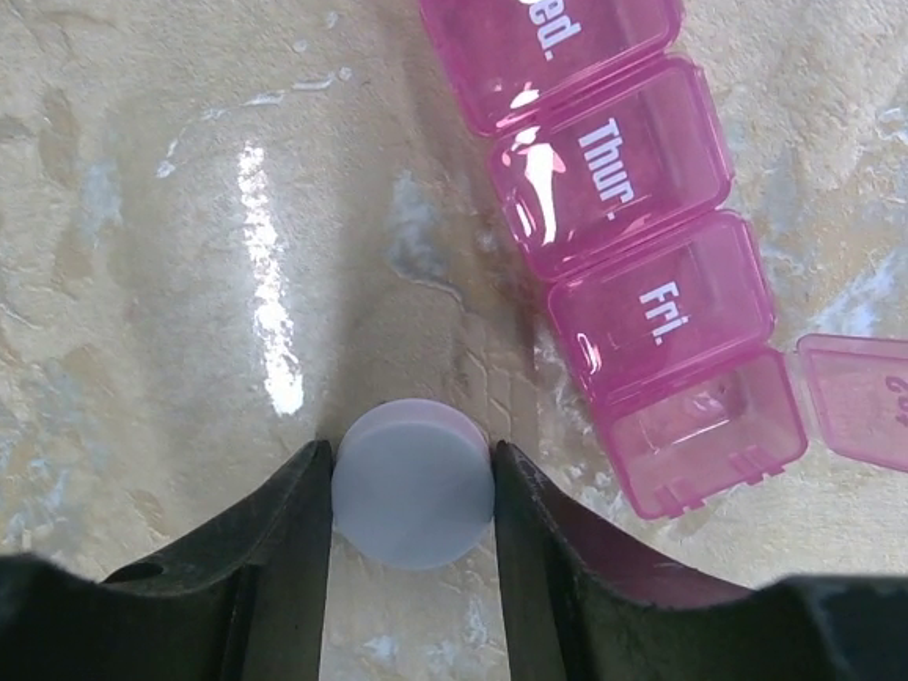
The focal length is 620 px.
closer to gripper tips (the round white cap at (413, 502), the containers at (629, 200))	round white cap
